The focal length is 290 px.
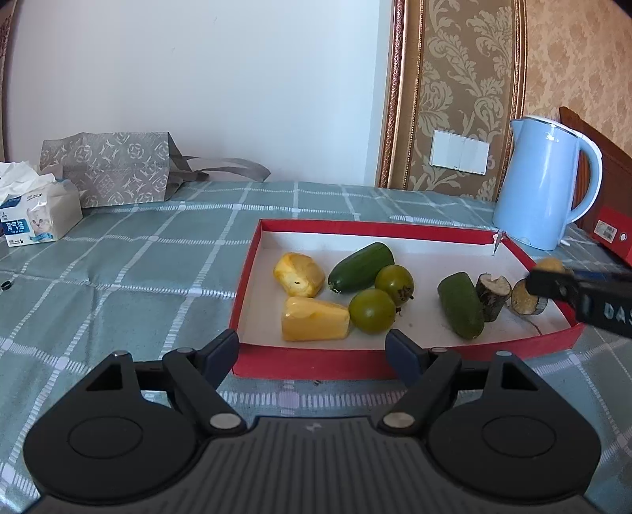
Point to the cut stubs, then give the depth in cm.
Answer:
[493,290], 22.9 cm

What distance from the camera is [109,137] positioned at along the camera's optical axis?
0.375m

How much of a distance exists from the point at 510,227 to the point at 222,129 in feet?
2.255

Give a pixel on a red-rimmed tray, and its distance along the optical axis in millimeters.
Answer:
(316,361), 168 millimeters

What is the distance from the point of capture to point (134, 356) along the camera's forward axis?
179mm

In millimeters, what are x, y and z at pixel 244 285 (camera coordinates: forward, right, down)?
(227, -53, 17)

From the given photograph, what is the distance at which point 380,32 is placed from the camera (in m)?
0.548

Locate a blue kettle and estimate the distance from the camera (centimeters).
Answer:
[543,186], 38.9 centimeters

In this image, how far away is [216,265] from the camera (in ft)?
0.974

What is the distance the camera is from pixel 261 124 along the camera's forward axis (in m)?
0.675

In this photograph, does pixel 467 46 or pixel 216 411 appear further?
pixel 467 46

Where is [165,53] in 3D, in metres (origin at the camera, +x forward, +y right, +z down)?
(0.547, -0.379, -0.539)

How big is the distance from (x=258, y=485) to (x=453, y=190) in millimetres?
790

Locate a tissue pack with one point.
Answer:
(37,215)

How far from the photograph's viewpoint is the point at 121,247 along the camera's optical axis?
0.313 meters

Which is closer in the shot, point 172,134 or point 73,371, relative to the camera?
point 73,371

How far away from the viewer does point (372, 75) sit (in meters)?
0.627

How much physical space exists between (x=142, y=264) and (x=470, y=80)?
2.575ft

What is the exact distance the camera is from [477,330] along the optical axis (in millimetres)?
212

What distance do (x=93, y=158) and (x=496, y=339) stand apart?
0.620 metres

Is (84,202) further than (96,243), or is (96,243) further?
(84,202)
